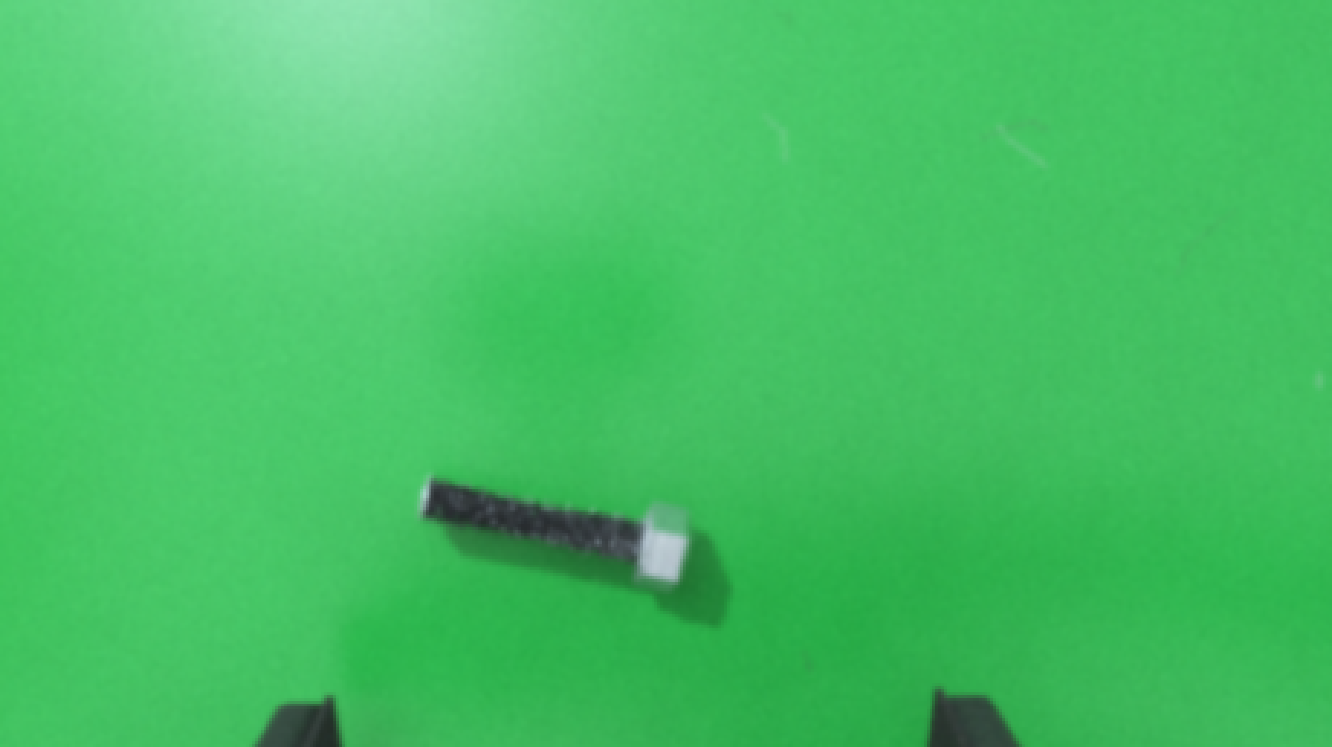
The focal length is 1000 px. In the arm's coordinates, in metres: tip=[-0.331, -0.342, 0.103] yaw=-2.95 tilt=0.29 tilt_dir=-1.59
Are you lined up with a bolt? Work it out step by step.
Bolt: pixel (597, 534)
Spot straight below the gripper: (626, 679)
Error right in the image ≈ -0.004 m
Error up in the image ≈ 0.021 m
Image right, in the arm's axes = (cos(yaw), sin(yaw)) = (cos(-2.95), sin(-2.95)) = (-0.982, -0.190)
Image up, in the arm's axes = (-sin(yaw), cos(yaw)) = (0.190, -0.982)
Move = error right × image right + error up × image up = -0.004 × (-0.982, -0.190) + 0.021 × (0.190, -0.982) = (0.008, -0.020) m
Target = tip + move = (-0.331, -0.342) + (0.008, -0.020) = (-0.323, -0.362) m
Length of the move = √(0.008² + (-0.020)²) = 0.022 m
Lined up (within 0.02 m)? 0.022 ≥ 0.02, so no
